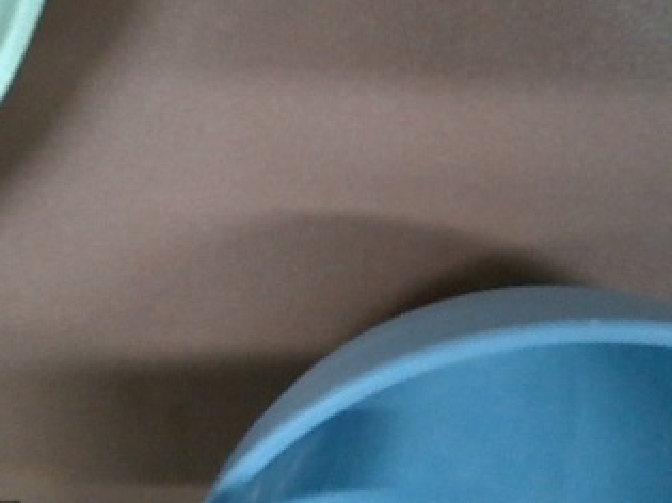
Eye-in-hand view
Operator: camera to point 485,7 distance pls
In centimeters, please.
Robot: approx. 15.3cm
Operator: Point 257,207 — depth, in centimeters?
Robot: approx. 16.6cm
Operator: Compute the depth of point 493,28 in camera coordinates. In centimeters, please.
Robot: approx. 15.5cm
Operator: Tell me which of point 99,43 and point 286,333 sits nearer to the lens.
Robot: point 99,43
